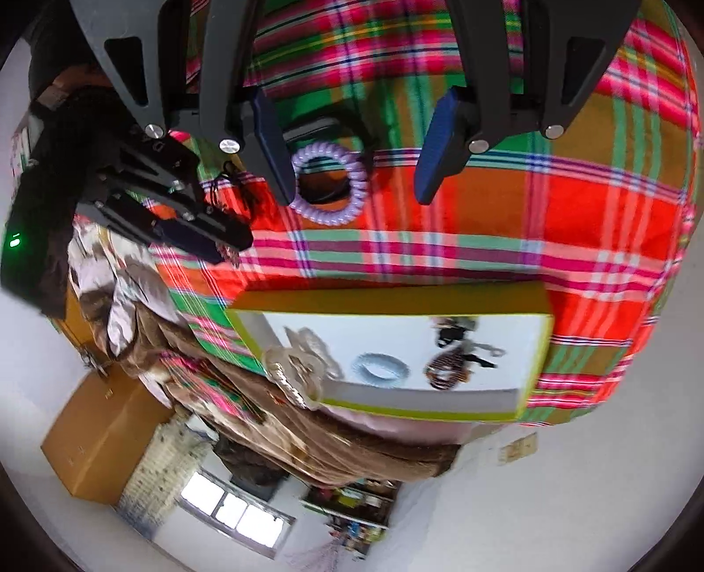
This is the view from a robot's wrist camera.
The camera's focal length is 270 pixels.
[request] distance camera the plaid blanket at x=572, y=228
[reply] It's about 4.8 in away.
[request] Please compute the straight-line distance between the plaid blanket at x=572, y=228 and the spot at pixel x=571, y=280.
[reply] Estimated: 1.5 in.
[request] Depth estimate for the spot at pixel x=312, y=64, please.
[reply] It's roughly 4.9 in from the lens.
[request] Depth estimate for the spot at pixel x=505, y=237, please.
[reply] 5.7 in or so.
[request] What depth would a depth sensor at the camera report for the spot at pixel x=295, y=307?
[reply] It's roughly 8.3 in from the lens.
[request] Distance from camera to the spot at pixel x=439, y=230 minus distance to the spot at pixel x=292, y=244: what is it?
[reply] Around -1.9 in, I think.
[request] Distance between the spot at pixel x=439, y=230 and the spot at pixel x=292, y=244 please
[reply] Best guess: 4.4 in.
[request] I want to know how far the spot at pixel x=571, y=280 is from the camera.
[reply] The depth is 5.4 in.
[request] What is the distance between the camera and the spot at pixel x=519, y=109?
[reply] Close to 2.4 in.
